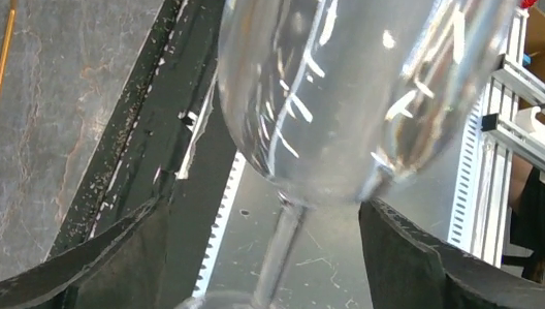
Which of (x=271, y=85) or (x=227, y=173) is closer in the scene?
(x=271, y=85)

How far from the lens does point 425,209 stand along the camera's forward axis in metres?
0.633

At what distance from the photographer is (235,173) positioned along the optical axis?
1.625 feet

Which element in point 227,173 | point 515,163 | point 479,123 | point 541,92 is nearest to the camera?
point 227,173

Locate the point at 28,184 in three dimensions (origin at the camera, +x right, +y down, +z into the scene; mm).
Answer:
(-218, 27, 396)

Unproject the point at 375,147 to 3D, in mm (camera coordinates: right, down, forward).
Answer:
(23, -2, 102)

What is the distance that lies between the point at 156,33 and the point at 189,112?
91 mm

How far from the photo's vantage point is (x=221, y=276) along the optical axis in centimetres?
47.0

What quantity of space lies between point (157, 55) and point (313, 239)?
273 millimetres

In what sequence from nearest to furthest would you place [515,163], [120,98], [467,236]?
[120,98]
[467,236]
[515,163]

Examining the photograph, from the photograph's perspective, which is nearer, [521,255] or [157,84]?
[157,84]

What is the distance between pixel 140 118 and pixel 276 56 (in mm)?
378

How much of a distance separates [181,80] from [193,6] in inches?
3.50

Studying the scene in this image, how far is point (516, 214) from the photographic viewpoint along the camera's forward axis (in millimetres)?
1046

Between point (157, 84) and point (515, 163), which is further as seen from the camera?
point (515, 163)

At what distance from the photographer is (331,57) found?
3.74 inches

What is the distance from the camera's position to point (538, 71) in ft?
4.693

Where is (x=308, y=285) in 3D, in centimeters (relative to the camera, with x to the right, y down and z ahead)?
(4.1, 15.2, 52.0)

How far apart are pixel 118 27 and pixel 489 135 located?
1.914 ft

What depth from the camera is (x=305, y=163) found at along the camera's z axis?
0.352 ft

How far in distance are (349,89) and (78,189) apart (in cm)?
38.0

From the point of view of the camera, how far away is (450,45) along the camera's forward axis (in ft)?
0.305

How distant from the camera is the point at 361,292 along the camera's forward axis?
557 mm
